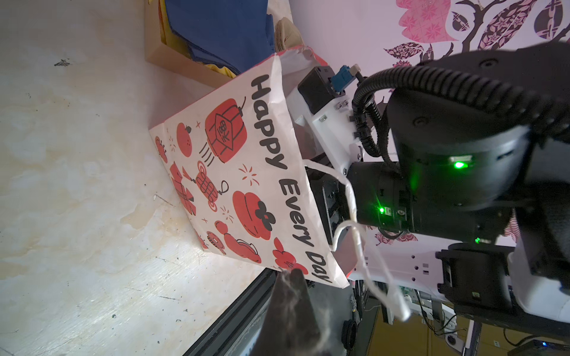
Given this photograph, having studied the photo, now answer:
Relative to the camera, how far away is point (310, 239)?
17.6cm

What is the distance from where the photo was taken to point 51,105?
22.4 cm

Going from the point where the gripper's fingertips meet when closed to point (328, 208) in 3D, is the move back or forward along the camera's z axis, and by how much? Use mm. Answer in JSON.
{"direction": "forward", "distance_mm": 78}

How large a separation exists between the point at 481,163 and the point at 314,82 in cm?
12.6

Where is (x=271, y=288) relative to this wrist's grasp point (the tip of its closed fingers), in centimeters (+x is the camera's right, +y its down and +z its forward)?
(-4.0, 21.4, 38.1)

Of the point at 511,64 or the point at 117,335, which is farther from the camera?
the point at 117,335

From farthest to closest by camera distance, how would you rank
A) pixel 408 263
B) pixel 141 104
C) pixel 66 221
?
pixel 408 263
pixel 141 104
pixel 66 221

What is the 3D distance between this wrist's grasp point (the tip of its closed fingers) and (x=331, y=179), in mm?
100

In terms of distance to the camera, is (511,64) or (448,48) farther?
(448,48)

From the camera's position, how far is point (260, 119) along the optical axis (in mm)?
147

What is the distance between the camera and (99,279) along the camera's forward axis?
245 mm

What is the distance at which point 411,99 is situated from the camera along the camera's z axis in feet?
0.34

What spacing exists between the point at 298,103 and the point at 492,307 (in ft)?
1.17

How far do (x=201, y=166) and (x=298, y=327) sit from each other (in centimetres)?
19.7

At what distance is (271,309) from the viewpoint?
68 mm

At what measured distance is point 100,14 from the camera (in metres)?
0.26

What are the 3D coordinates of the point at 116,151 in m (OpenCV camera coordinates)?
(-0.230, -0.023, 0.267)

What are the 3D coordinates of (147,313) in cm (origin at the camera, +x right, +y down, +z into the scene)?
(-19.9, 19.0, 28.1)

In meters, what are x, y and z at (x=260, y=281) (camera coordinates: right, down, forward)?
(-0.062, 0.239, 0.452)

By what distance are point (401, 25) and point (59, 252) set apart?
799 millimetres

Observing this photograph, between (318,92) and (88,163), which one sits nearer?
(318,92)

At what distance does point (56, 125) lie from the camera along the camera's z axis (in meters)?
0.23

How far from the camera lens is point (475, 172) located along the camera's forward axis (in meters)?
0.09

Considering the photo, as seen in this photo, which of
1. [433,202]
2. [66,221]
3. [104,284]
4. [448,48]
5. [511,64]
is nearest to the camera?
[511,64]

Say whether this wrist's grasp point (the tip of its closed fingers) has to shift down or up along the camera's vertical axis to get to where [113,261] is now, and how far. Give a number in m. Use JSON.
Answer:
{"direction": "down", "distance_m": 0.060}

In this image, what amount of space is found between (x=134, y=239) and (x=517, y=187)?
1.253ft

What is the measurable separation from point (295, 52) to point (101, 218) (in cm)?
29.6
